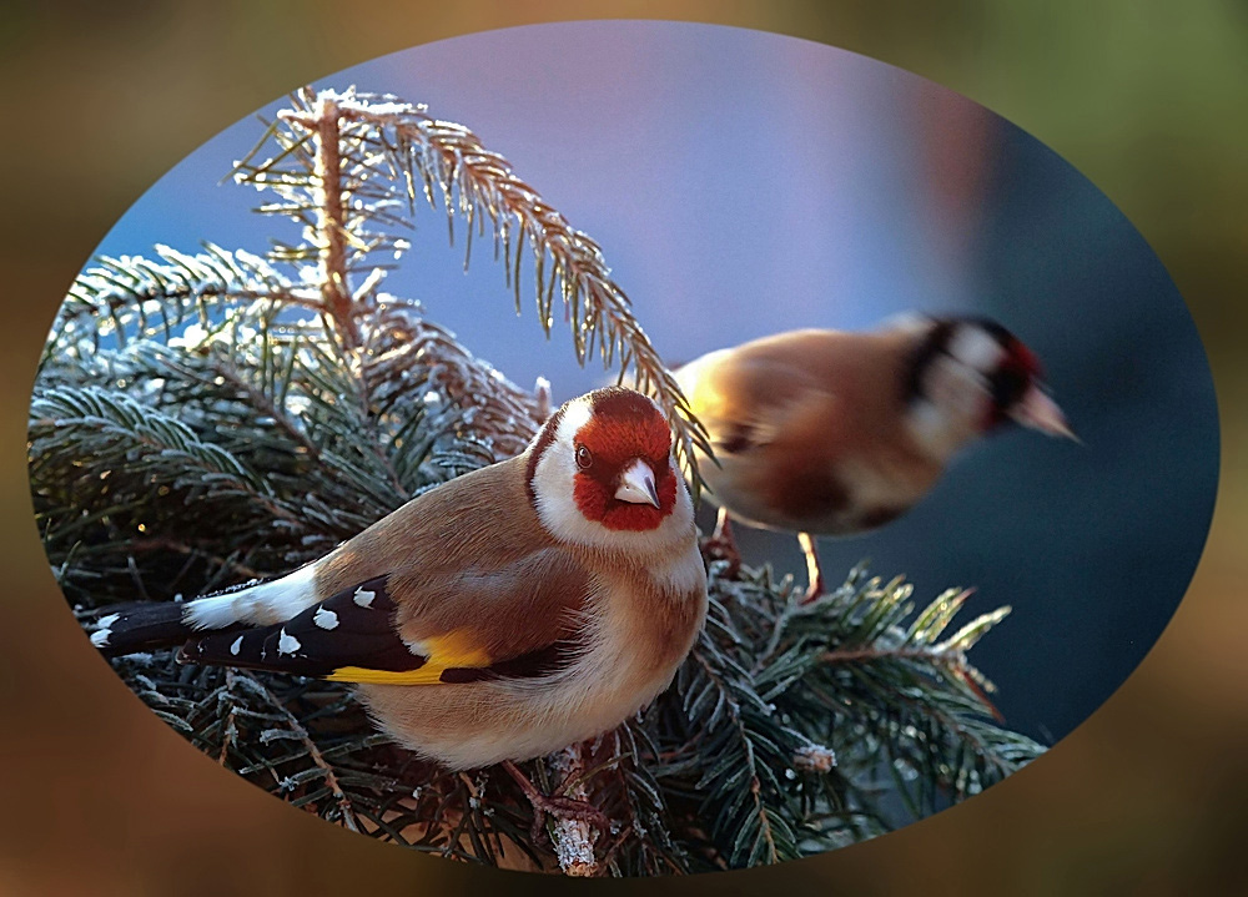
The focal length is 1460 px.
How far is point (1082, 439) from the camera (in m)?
0.250
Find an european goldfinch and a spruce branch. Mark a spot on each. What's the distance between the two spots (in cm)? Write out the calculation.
European goldfinch: pixel (487, 596), depth ≈ 23.8 cm
Spruce branch: pixel (467, 193), depth ≈ 25.6 cm
Difference in the image plane ≈ 6.9 cm
Depth difference = 25.6 − 23.8 = 1.8 cm
Straight-line distance = √(difference in the image plane² + depth difference²) = √(6.9² + 1.8²) = 7.1 cm
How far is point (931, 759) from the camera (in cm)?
25.7
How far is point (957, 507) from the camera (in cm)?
24.9
